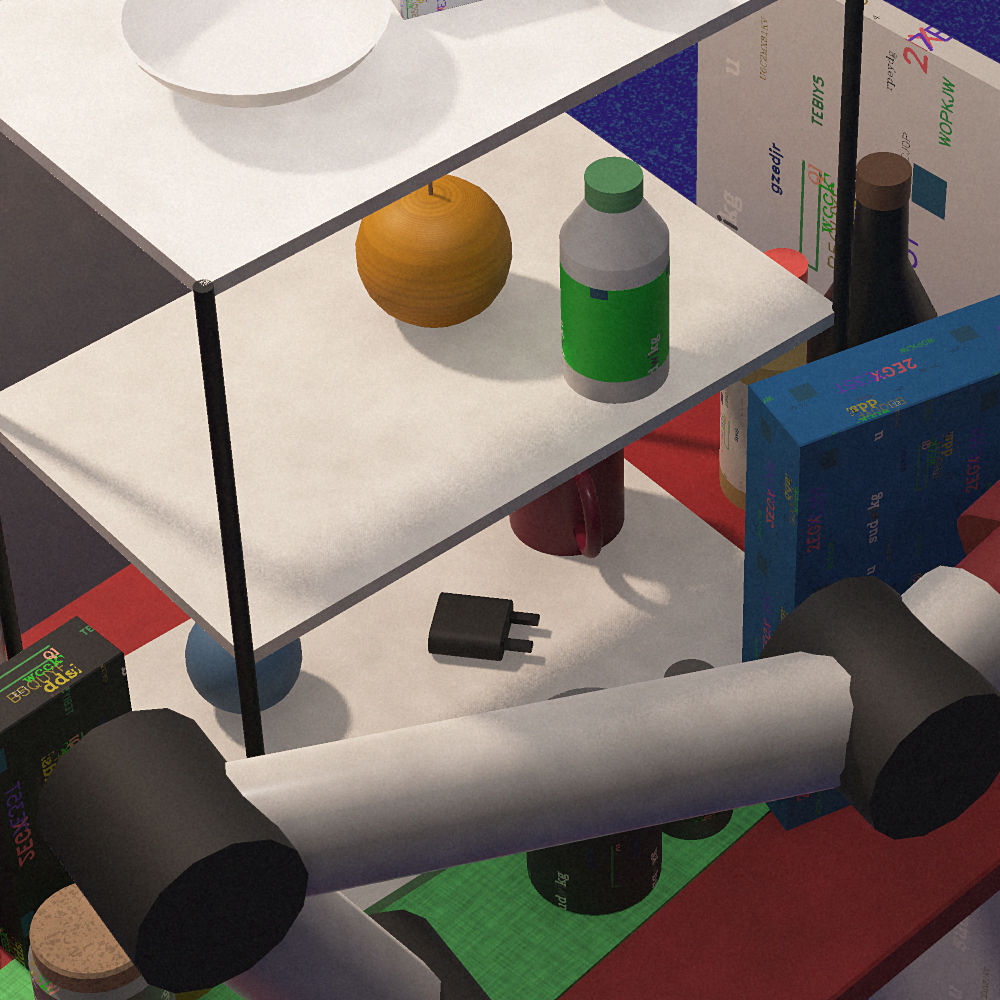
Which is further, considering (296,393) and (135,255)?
(135,255)

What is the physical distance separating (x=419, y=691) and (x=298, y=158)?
1.596ft

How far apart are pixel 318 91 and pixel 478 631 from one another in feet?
1.607

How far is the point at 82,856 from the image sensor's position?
62.70 inches

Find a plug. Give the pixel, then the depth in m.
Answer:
[477,627], 2.104 m

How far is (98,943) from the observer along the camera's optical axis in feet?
5.954

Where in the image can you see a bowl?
(249, 45)

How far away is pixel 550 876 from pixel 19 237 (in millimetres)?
599

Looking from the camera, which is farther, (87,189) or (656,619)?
(656,619)

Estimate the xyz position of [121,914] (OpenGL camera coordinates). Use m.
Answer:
(-0.163, -0.179, -1.571)

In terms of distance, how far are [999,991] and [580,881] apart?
2.637ft

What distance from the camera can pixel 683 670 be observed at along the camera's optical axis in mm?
1966

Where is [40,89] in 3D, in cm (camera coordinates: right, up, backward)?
(-21.9, 19.6, -173.4)

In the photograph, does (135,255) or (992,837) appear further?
(135,255)

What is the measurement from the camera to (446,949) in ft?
5.945

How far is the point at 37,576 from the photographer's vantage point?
2.479 metres

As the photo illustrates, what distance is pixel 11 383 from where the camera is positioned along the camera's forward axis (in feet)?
7.751

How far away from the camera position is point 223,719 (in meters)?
2.080

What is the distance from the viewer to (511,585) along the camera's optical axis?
7.062ft
